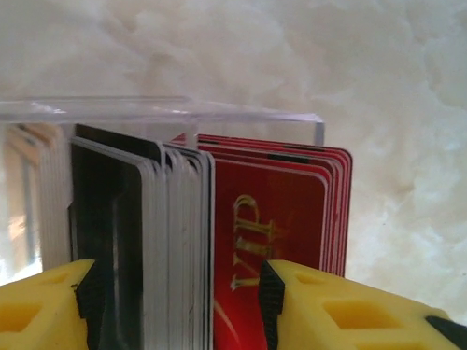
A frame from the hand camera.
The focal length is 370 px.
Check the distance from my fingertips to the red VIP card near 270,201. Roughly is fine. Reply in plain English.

The gap between the jaw tips and the red VIP card near 270,201 is about 0.03 metres.

